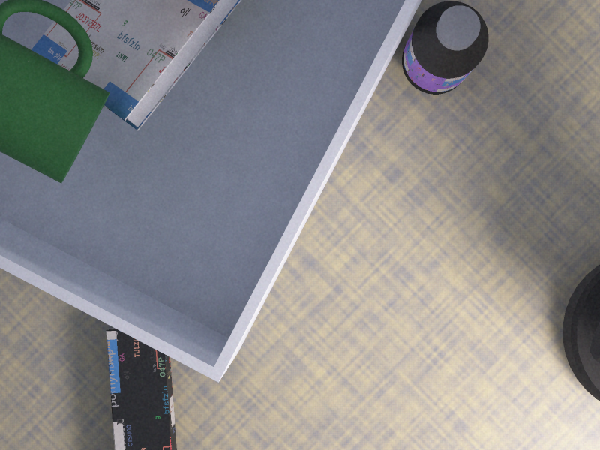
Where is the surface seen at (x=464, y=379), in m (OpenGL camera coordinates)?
(0.137, -0.129, -0.914)

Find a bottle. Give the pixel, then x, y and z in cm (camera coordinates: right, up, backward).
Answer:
(445, 47), at (10.6, 12.9, -80.0)

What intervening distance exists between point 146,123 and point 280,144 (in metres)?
0.113

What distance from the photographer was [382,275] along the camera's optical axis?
0.917 metres

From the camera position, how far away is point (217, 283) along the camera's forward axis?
0.914 meters

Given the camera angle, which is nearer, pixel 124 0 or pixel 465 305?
pixel 124 0

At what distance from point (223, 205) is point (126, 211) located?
0.081 m

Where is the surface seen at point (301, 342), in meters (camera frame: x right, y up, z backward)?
(0.001, -0.098, -0.915)

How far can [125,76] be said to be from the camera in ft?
2.558

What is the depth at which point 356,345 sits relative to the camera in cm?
91.5

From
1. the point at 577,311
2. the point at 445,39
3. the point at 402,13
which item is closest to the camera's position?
the point at 402,13

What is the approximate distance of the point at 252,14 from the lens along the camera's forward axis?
920 mm

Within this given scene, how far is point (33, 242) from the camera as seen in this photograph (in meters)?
0.864

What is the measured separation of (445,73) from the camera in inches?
32.43

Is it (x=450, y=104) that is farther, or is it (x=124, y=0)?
(x=450, y=104)

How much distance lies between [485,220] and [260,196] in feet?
0.620

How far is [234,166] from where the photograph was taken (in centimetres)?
91.7

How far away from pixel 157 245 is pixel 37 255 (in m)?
0.139
